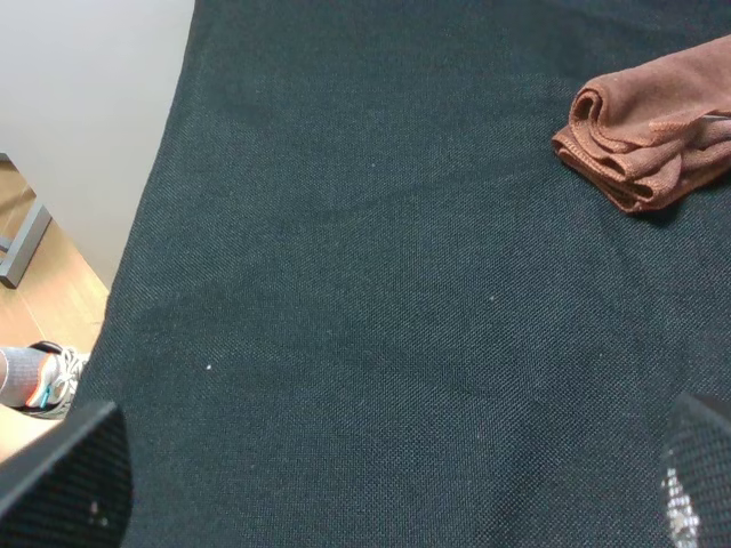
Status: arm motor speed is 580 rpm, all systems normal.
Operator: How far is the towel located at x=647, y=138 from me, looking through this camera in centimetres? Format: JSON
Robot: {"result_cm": 41.2}
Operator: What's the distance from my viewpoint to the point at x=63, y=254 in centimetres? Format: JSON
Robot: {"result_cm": 154.2}
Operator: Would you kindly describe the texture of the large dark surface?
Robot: It is a woven fabric with a fine, visible weave and a few small light specks.
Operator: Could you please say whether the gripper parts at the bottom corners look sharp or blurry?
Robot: Blurry
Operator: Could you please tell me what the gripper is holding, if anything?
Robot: Nothing
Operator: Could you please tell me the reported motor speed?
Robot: 580 rpm
